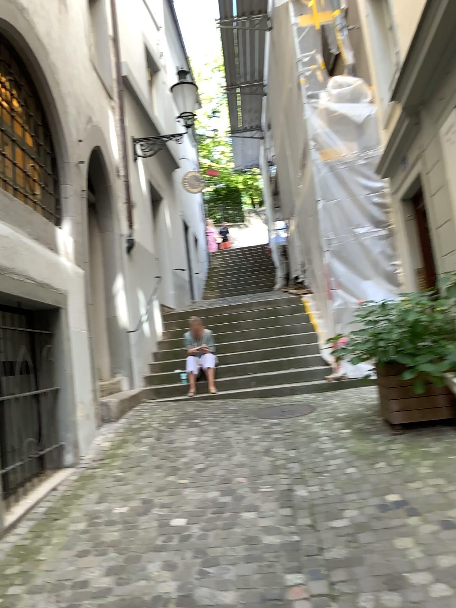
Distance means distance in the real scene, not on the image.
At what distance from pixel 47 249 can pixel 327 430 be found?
298 centimetres

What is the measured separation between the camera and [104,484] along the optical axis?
152 inches

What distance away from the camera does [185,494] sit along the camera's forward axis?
3.45 meters

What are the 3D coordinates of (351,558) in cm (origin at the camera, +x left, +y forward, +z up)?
(-58, 238, -120)

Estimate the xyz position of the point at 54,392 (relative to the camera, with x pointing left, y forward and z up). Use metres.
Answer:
(1.55, 4.52, -0.80)

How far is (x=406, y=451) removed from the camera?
360 centimetres

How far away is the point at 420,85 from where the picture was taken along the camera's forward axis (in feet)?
13.7

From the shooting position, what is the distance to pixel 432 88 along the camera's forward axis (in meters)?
4.18

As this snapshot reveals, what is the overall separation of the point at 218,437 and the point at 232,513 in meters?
1.74

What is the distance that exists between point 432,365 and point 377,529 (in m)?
1.73

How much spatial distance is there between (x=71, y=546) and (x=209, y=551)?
824 mm

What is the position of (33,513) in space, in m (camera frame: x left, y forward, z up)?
(1.32, 3.43, -1.42)

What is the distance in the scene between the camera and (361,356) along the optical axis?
4066 millimetres

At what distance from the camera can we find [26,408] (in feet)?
13.5

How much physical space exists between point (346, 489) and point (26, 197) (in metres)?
3.40

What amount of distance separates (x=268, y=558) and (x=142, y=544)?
0.74 m

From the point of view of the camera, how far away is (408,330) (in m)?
4.02

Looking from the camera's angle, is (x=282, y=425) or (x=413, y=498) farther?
(x=282, y=425)

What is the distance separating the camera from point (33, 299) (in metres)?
4.08
